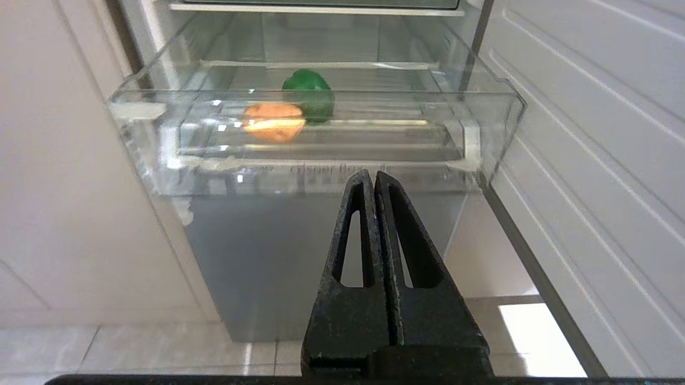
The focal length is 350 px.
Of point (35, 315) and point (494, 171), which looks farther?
point (35, 315)

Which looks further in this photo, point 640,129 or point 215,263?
point 215,263

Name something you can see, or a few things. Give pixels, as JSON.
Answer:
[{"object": "drawer", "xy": [321, 176]}]

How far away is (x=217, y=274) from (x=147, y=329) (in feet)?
1.698

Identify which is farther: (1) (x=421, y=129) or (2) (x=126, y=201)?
(2) (x=126, y=201)

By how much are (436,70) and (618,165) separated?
0.409 metres

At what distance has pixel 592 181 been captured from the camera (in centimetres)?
32.4

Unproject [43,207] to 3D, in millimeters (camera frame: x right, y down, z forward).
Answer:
(-685, 36, 795)

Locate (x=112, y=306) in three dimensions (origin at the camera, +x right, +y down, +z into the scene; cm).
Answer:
(-72.5, 36.5, 109.2)

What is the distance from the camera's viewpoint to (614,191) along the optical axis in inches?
11.85

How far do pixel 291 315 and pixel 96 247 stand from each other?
1.821ft

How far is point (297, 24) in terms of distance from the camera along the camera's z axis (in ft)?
2.239

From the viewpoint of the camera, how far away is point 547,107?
0.377m

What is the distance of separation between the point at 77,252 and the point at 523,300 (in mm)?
1445

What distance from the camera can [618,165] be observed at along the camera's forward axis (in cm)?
29.4

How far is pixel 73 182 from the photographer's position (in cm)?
75.3

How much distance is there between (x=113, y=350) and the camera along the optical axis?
1.109 metres

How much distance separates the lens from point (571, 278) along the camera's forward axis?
35.9 cm
